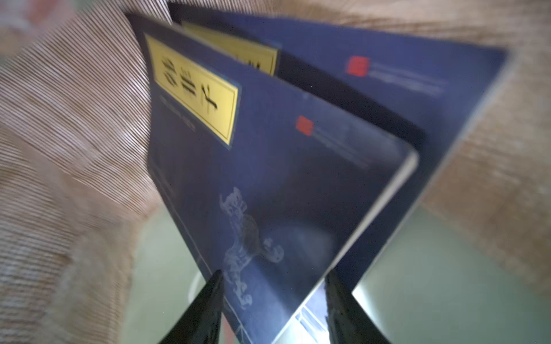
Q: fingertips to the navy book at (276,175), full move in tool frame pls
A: Head 1mm to the right, 46mm up and 16mm forward.
